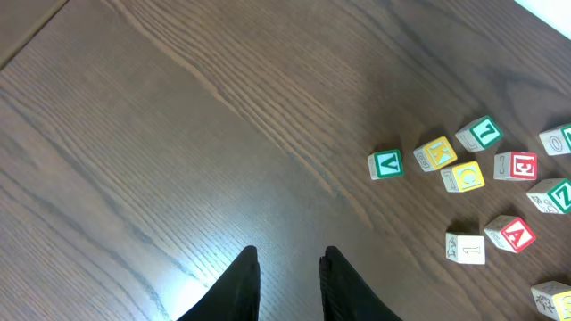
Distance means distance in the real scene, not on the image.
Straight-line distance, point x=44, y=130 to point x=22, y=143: 3.2 centimetres.
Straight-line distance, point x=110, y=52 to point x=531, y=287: 60.8 centimetres.
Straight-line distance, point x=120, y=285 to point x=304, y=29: 40.3 centimetres.
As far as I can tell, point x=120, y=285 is 35.6 centimetres from the camera.
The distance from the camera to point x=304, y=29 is 38.4 centimetres.
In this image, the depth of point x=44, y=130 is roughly 38.1 centimetres.
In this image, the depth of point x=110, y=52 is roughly 39.1 centimetres.
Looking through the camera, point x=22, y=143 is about 38.1 centimetres away.
